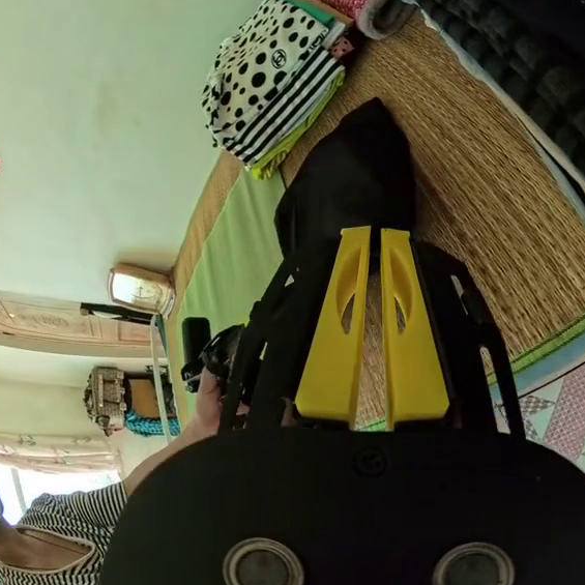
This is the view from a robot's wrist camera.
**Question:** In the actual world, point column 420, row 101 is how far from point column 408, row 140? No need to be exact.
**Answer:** The distance is about 2 in.

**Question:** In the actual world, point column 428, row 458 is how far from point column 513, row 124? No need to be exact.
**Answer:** The distance is about 12 in.

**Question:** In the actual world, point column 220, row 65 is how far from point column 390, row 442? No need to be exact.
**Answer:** The distance is about 27 in.

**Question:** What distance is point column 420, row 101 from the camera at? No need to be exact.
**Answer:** It's 12 in away.

